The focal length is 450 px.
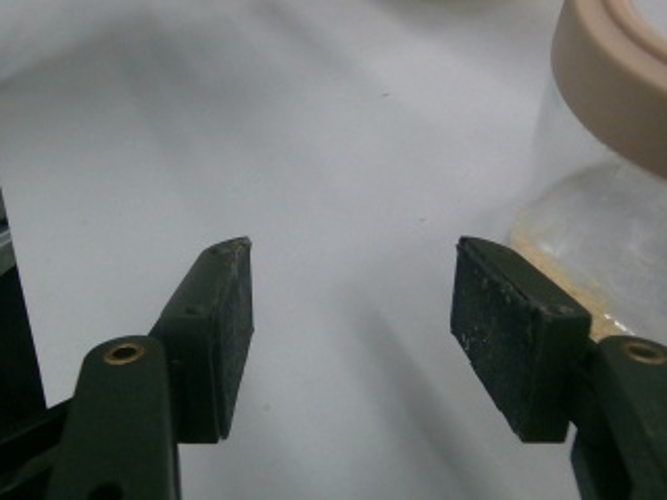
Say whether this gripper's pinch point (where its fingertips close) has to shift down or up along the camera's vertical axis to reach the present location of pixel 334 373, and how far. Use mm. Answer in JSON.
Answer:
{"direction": "down", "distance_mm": 35}

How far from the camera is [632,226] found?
157 millimetres

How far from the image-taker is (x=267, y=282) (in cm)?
17.5

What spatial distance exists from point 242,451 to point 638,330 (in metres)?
0.128

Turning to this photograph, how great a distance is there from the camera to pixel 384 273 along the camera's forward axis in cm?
16.7

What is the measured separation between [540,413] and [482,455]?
63mm

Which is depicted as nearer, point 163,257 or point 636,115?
point 636,115

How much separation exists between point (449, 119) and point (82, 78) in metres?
0.230

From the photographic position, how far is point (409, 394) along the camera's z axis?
0.142 meters

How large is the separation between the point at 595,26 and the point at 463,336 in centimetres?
6.5

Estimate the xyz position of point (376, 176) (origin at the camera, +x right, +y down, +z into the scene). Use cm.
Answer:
(1.8, -3.1, 19.2)

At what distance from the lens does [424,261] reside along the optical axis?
16.6 cm

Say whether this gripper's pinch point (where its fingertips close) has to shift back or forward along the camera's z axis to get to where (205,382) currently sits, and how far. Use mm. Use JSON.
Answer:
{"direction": "back", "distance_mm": 41}

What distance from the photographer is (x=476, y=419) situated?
0.135 metres

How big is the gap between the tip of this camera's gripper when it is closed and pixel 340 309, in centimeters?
5.2

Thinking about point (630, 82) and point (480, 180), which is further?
point (480, 180)

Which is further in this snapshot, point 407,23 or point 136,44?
point 136,44

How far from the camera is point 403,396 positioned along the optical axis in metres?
0.142

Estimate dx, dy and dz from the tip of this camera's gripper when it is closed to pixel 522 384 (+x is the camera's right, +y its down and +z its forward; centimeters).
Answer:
(2.6, 1.6, -3.6)

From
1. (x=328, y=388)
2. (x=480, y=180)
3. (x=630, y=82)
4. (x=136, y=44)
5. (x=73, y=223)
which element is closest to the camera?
(x=630, y=82)

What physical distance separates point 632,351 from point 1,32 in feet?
1.435

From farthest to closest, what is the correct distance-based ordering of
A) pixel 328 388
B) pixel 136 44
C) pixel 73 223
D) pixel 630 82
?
pixel 136 44, pixel 73 223, pixel 328 388, pixel 630 82

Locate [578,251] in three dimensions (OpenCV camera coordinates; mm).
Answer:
(83, 0, 156)

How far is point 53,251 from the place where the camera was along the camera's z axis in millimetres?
206

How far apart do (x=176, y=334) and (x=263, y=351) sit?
92 millimetres

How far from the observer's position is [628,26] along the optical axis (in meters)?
0.078

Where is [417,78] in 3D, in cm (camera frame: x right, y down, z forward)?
(4.0, -8.3, 21.9)
